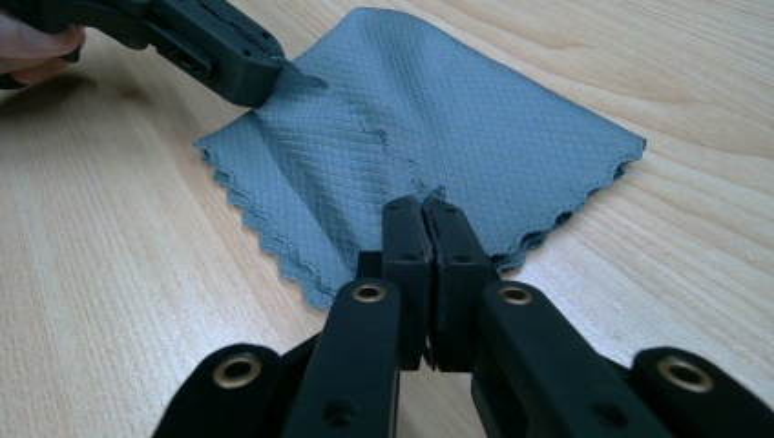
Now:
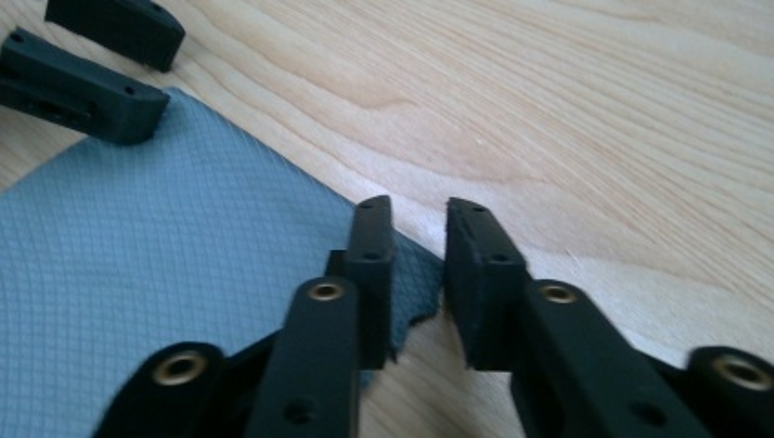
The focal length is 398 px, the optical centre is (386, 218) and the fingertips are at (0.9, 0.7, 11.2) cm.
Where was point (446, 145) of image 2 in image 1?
[622, 75]
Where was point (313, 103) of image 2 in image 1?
[506, 42]
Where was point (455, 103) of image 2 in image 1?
[627, 48]
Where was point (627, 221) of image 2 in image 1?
out of view
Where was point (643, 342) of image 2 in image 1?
out of view
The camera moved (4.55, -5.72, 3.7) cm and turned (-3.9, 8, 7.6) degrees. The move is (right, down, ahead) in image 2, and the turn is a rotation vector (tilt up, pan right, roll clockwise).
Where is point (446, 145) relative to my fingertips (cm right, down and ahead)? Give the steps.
Match in image 1: (622, 75)
Lens distortion: small
Corrected for the turn = (622, 75) rotated by (3.9, -8, -7.6) degrees = (536, 29)
Parallax in y = 29 - 145 = -116 px
Pixels from centre = 29 - 218 = -189 px
Depth = (focal length * move down - pixels from centre * move ahead) / parallax = (398 * (-5.72) - (-189) * 3.7) / (-116) = (-2276.56 - (-699.3)) / (-116) = -1577.26 / (-116) = 13.6 cm
Right of the camera = (x - centre x) * depth / focal length = (446 - 386) * 13.6 / 398 = 2.1 cm
Down from the camera = (y - centre y) * depth / focal length = (145 - 218) * 13.6 / 398 = -2.5 cm
From the fingertips = (right, down, depth) - fingertips = (2.1, -2.5, 13.6) - (0.9, 0.7, 11.2) = (1.2, -3.2, 2.4) cm
Between the fingers? no
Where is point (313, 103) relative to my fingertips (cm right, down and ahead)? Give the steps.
Match in image 1: (506, 42)
Lens distortion: small
Corrected for the turn = (506, 42) rotated by (3.9, -8, -7.6) degrees = (425, 3)
Parallax in x = 425 - 313 = 112 px
Pixels from centre = 425 - 386 = 39 px
Depth = (focal length * move right - pixels from centre * move ahead) / parallax = (398 * 4.55 - 39 * 3.7) / 112 = (1810.9 - 144.3) / 112 = 1666.6 / 112 = 14.9 cm
Right of the camera = (x - centre x) * depth / focal length = (313 - 386) * 14.9 / 398 = -2.7 cm
Down from the camera = (y - centre y) * depth / focal length = (103 - 218) * 14.9 / 398 = -4.3 cm
From the fingertips = (right, down, depth) - fingertips = (-2.7, -4.3, 14.9) - (0.9, 0.7, 11.2) = (-3.6, -5.0, 3.7) cm
Between the fingers? no
